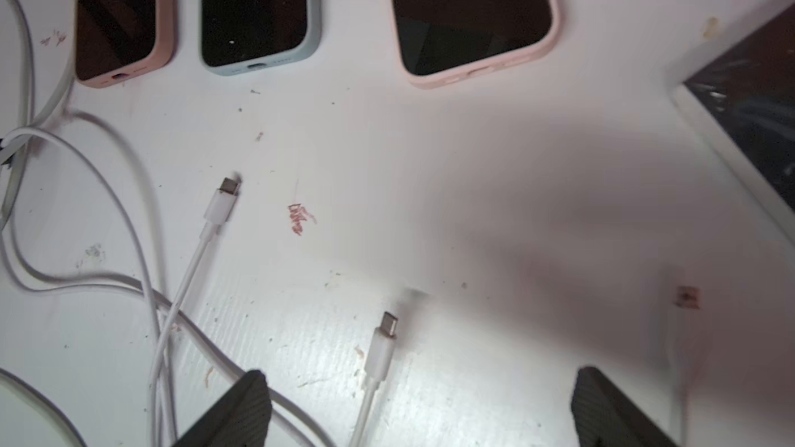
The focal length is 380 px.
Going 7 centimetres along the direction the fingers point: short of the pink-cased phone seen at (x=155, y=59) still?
Yes
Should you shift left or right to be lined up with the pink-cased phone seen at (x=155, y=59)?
Left
